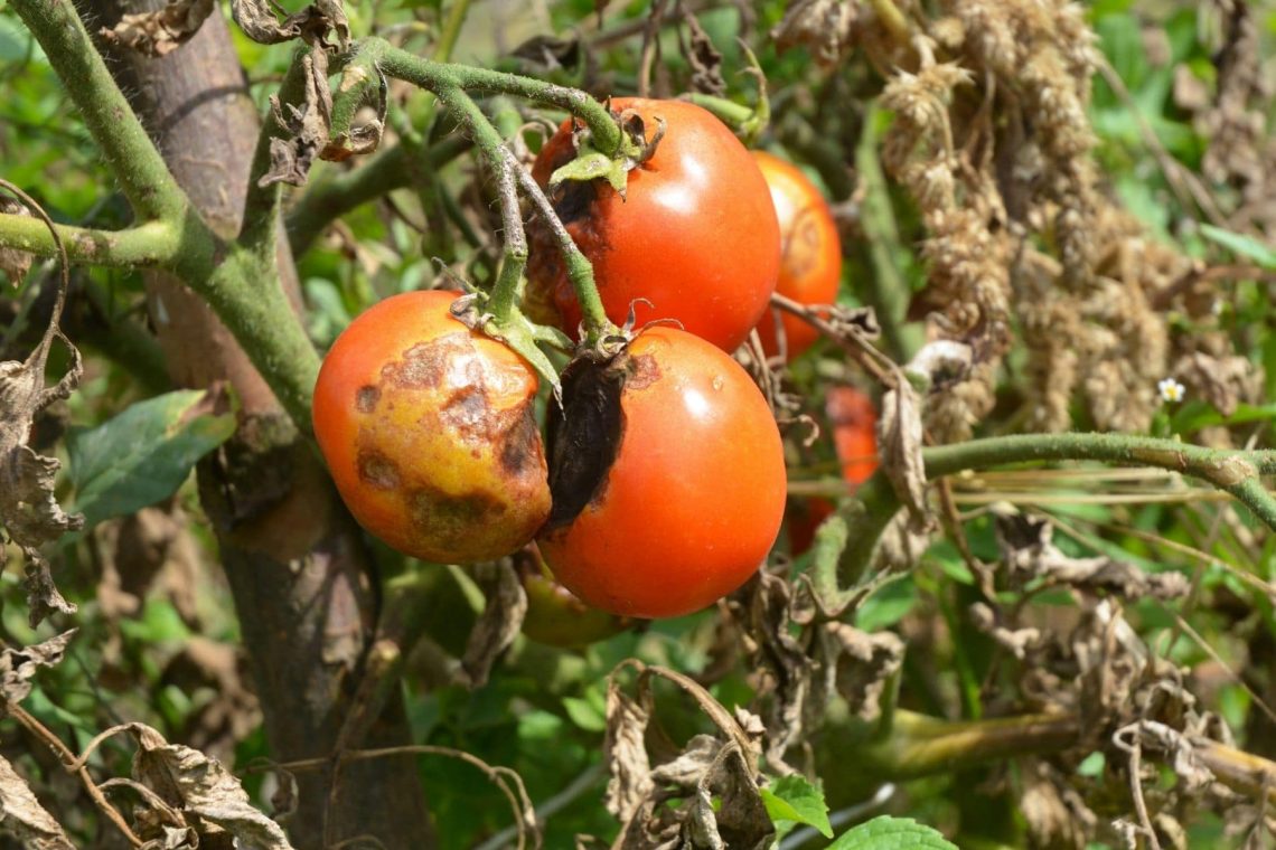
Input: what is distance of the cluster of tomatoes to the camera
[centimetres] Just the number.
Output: 46.3
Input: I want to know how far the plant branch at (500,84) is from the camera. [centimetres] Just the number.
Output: 45.5
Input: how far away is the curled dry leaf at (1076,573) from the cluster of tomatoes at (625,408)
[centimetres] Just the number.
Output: 19.2
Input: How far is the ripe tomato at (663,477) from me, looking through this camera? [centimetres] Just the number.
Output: 45.9
